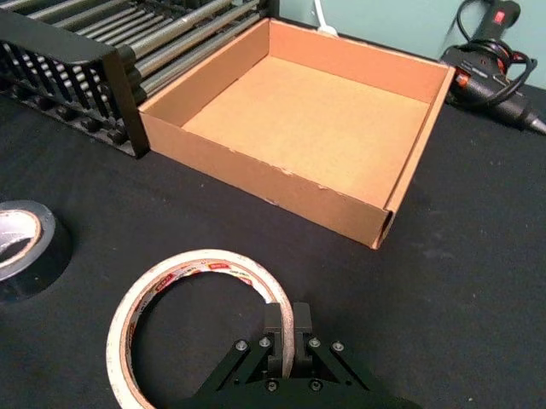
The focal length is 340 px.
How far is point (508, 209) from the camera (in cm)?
24.8
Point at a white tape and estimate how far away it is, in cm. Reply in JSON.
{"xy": [190, 263], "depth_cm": 19.5}
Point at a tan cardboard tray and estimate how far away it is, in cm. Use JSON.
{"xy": [308, 119], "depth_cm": 31.1}
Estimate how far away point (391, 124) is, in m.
0.309
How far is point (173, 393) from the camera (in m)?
0.167
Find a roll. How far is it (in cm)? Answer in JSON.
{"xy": [35, 242], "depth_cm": 19.3}
